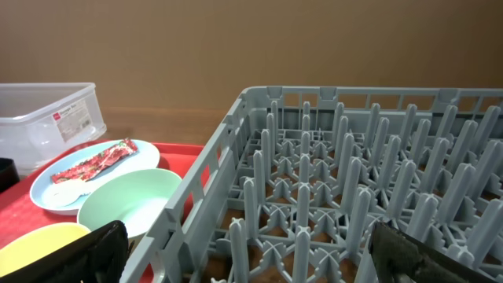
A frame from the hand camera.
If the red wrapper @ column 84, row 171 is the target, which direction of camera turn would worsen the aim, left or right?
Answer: Right.
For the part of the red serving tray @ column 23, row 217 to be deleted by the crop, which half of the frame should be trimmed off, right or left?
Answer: Left.
